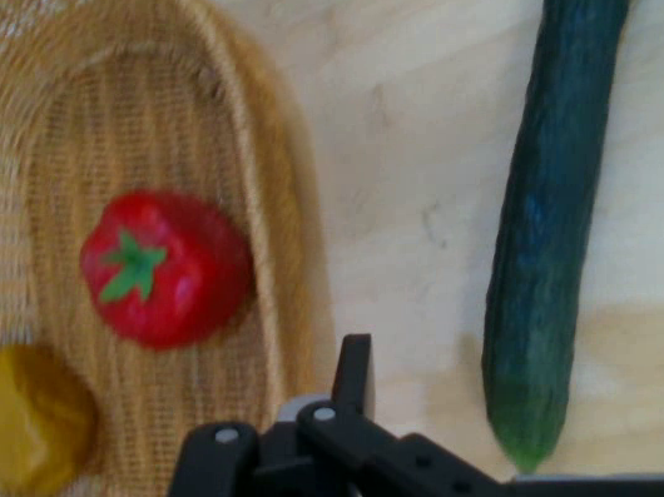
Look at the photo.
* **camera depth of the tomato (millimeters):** 355
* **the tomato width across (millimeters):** 78
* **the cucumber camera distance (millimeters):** 316
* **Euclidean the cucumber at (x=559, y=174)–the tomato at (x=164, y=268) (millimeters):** 185
